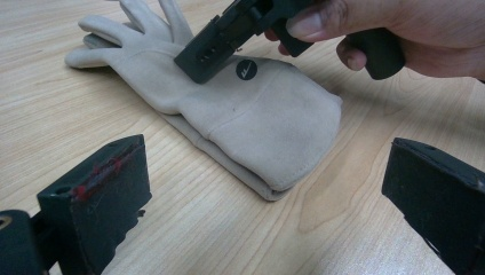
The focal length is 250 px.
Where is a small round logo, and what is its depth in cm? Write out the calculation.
Pixel: (246, 69)
Endpoints: (236, 69), (256, 69)
Size in the image = 256 − 236 = 20 px
Actual size ≈ 1.4 cm
Distance = focal length × actual size ÷ size in the image = 250 × 1.4 ÷ 20 = 17.5 cm
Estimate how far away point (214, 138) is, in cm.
15.5
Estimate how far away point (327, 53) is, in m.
0.27
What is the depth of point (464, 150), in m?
0.17
